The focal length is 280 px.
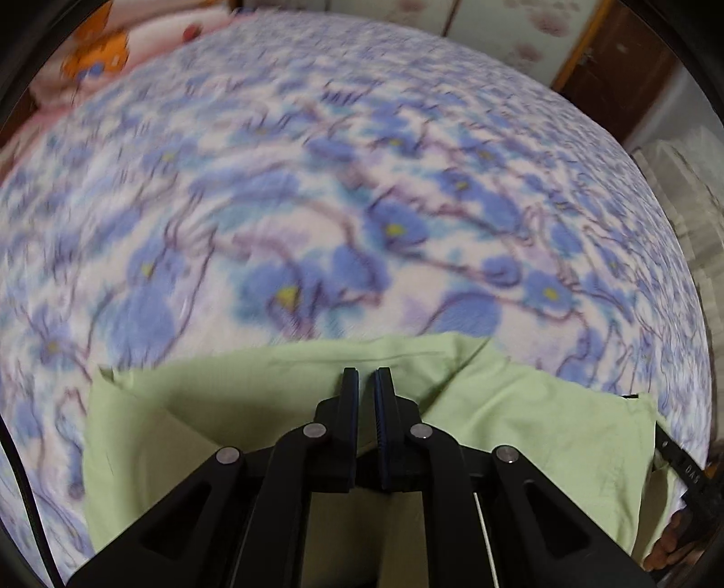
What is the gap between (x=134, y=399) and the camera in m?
0.092

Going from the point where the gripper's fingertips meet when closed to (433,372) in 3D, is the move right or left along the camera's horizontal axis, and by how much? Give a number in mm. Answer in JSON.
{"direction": "right", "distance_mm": 33}

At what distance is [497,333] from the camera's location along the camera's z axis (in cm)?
14.5

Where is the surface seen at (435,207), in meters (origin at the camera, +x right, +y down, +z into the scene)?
(0.052, -0.069, 0.182)

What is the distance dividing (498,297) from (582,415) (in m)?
0.093

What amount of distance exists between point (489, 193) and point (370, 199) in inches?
4.18

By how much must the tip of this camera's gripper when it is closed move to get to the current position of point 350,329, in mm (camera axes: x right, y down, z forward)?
(-5, -24, 5)

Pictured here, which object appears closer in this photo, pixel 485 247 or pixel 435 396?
pixel 435 396

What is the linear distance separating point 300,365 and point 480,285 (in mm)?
114

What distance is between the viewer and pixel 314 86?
0.809 ft

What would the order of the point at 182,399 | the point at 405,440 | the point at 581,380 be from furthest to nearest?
the point at 581,380 → the point at 182,399 → the point at 405,440

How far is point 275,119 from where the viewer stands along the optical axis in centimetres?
20.4

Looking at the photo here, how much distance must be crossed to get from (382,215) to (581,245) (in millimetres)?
201

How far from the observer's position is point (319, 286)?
14.5 centimetres

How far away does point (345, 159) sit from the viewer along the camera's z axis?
19.0 cm

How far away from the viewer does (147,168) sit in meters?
0.162

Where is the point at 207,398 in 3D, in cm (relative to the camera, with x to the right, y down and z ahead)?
(-6.8, 4.0, 10.6)

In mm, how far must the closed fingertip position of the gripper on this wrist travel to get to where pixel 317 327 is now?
33

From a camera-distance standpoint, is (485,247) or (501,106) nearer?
(485,247)

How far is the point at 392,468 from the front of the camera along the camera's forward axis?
0.214 feet

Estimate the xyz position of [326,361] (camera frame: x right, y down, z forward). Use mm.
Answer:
(-15, 24, 121)

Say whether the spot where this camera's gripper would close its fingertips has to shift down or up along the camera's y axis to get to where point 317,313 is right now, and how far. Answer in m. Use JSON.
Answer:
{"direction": "up", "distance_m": 0.032}

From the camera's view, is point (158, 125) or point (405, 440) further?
point (158, 125)

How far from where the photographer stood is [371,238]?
0.532 ft

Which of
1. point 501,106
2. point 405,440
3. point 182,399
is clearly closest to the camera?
point 405,440

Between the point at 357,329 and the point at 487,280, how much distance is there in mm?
90

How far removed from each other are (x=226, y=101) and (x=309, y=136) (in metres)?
0.132
